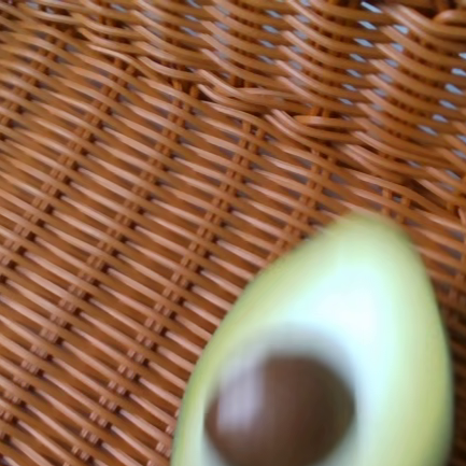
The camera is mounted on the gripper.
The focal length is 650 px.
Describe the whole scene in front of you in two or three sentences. A halved avocado with its brown pit still in place is at the lower right, slightly blurred. Behind it is a brown wicker surface woven from thin strands, filling the rest of the view. Small pale gaps show through the weave near the top right.
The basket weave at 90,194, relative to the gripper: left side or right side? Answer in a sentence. Compared with the jaws, the basket weave at 90,194 is off to the left.
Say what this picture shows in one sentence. It shows a cut avocado half, pit side facing you, against brown woven wicker.
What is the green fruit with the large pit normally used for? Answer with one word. Eating
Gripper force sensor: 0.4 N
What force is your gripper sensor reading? 0.4 N
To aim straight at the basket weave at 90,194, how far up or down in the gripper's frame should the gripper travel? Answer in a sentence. The vertical component of the basket weave at 90,194's offset from the gripper axis, in the wrist image, is 1.8 cm up.
